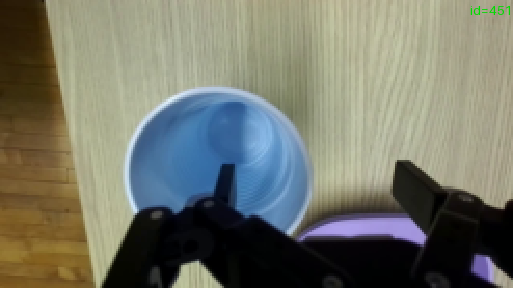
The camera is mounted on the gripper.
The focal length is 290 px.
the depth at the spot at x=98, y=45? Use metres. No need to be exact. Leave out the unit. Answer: 0.25
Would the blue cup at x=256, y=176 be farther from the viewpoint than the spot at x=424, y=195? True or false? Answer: true
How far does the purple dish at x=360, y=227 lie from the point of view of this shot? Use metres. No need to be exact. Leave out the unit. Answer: 0.27
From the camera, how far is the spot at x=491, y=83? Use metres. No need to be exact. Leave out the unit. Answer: 0.24
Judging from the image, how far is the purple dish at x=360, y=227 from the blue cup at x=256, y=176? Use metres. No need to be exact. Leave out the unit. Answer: 0.11
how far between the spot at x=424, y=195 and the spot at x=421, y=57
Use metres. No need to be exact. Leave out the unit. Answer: 0.15
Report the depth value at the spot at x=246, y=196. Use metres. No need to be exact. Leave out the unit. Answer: 0.22
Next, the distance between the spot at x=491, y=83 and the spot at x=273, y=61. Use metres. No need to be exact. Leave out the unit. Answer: 0.18
